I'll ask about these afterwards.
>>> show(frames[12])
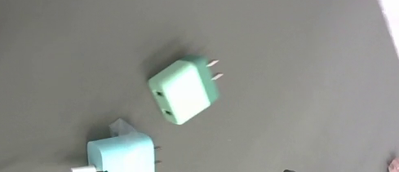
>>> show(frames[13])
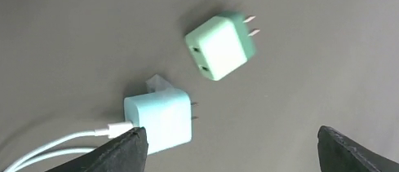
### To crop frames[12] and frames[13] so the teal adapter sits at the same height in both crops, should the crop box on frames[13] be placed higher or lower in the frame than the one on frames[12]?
higher

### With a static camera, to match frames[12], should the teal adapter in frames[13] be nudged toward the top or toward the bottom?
toward the bottom

